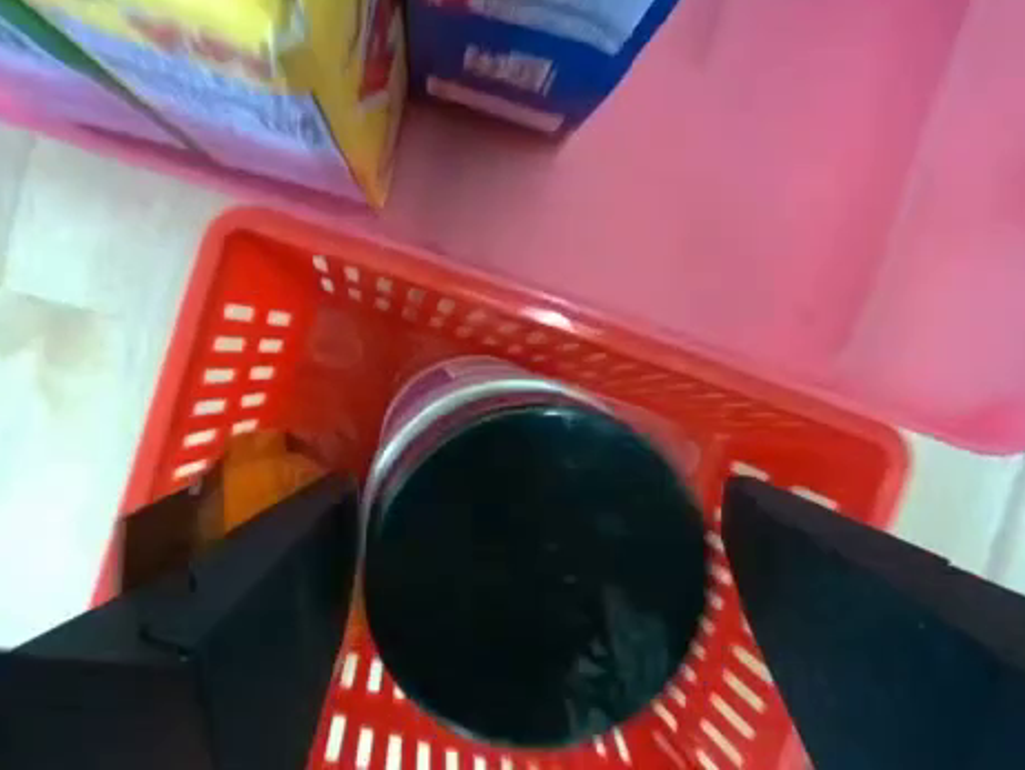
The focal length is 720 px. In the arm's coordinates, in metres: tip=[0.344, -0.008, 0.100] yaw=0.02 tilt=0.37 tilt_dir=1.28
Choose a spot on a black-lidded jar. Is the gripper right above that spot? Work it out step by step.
Black-lidded jar: at (529, 553)
Going straight down, the gripper lands at: (545, 502)
Error right in the image ≈ -0.006 m
Error up in the image ≈ -0.002 m
Image right, in the arm's axes = (cos(yaw), sin(yaw)) = (cos(0.02), sin(0.02)) = (1.000, 0.020)
Image up, in the arm's axes = (-sin(yaw), cos(yaw)) = (-0.020, 1.000)
Move = error right × image right + error up × image up = -0.006 × (1.000, 0.020) + (-0.002) × (-0.020, 1.000) = (-0.006, -0.002) m
Target = tip + move = (0.344, -0.008) + (-0.006, -0.002) = (0.338, -0.010) m
Length of the move = √((-0.006)² + (-0.002)²) = 0.006 m
Lined up (within 0.02 m)? 0.006 < 0.02, so yes
